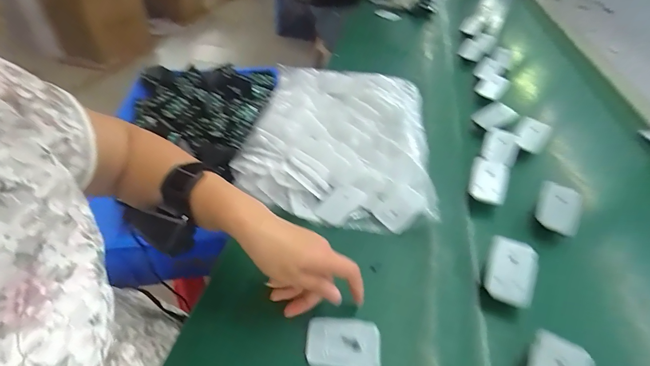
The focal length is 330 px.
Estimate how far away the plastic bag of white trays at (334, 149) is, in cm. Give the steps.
Opposite edges: (231, 161), (427, 160)
Real size ≈ 31.2 cm
Size in the image = sqrt((427 - 231)^2 + (161 - 160)^2) = 196 px
Depth = focal length * real size / size in the image = 330 * 31.2 / 196 = 52.5 cm
